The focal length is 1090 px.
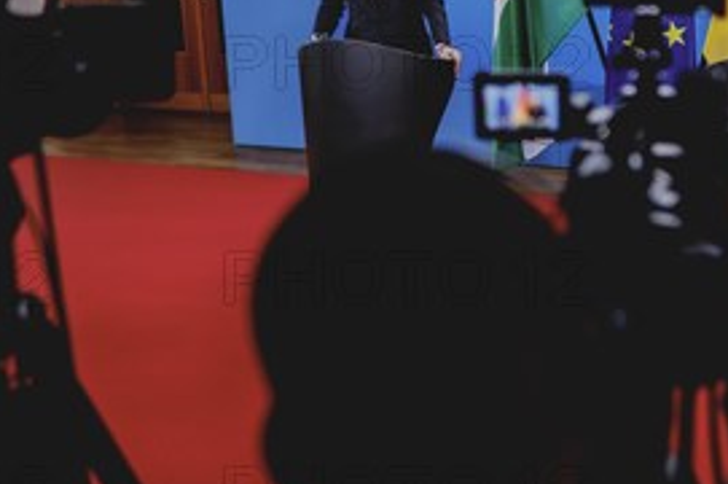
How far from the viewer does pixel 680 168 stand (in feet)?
3.74

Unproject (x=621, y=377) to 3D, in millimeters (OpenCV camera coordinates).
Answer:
(215, 113, 903)

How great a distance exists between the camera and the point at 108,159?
5.72 metres

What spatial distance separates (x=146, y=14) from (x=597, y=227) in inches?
23.7

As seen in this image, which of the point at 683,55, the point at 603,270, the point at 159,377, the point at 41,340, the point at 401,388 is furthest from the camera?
the point at 683,55

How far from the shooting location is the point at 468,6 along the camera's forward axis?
499 centimetres

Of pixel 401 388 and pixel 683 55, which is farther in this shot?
pixel 683 55

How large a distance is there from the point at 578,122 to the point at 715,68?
5.14 ft

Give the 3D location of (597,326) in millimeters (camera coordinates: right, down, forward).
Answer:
(172, 62, 799)

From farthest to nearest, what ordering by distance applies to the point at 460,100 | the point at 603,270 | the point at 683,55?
the point at 460,100
the point at 683,55
the point at 603,270

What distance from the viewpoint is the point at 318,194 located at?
0.73 m

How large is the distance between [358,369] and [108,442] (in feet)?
3.21

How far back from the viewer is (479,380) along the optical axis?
653 millimetres

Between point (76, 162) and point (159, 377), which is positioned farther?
point (76, 162)

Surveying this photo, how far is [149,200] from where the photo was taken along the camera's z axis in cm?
493

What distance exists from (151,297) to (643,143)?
110 inches

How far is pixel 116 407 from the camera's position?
3001 millimetres

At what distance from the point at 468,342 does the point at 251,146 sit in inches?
213

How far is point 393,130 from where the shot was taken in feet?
10.3

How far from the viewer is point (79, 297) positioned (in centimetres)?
382

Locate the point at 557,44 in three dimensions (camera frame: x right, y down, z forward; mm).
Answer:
(849, -866, 4681)

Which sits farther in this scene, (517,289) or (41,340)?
(41,340)

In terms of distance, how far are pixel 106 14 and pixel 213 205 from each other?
11.8 feet
